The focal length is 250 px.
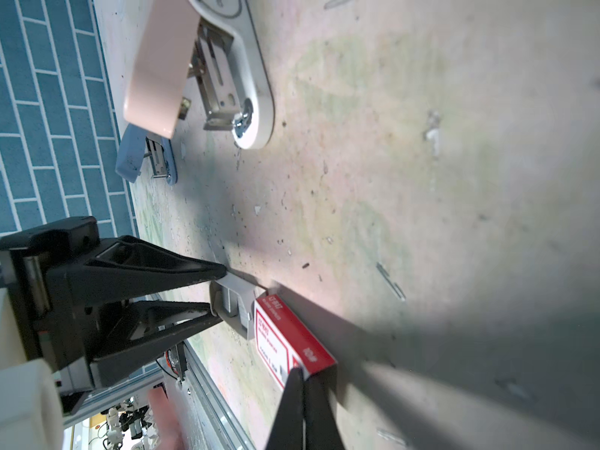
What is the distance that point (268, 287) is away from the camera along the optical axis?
137 mm

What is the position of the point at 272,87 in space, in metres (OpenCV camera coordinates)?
(-0.012, -0.053, 0.108)

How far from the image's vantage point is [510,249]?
0.05 m

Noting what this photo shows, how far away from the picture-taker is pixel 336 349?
10.0 centimetres

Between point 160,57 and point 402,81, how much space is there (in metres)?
0.08

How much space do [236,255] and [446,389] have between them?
5.12 inches

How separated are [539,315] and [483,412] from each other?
28 millimetres

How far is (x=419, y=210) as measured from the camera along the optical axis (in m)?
0.07

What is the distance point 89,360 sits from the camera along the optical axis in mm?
137

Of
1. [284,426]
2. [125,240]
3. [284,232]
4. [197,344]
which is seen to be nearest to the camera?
[284,426]

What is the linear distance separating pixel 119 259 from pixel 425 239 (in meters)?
0.18

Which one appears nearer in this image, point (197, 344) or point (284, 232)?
point (284, 232)

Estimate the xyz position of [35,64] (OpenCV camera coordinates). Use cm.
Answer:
(-56.2, -32.0, 55.5)

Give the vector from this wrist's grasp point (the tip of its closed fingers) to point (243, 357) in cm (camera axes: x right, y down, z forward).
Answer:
(-4.1, 3.8, 9.3)

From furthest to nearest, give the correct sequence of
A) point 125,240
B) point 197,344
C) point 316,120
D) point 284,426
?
1. point 197,344
2. point 125,240
3. point 316,120
4. point 284,426

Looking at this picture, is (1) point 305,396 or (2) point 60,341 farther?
(2) point 60,341

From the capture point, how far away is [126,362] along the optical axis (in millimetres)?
144

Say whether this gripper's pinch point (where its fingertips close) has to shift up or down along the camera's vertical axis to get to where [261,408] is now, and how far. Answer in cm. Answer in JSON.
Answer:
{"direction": "down", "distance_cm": 6.8}

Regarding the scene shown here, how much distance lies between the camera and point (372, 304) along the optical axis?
0.270ft

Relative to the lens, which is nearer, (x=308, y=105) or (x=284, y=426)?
(x=284, y=426)

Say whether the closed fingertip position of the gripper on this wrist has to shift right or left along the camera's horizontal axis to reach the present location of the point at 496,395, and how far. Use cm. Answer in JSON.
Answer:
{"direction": "right", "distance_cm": 4.7}

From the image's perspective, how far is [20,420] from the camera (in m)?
0.08

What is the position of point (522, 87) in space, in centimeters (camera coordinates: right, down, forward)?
(4.1, -2.4, 4.8)

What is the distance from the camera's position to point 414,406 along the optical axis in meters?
0.07

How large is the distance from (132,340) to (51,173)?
0.65 m

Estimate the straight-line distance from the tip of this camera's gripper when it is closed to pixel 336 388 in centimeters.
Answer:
2.2
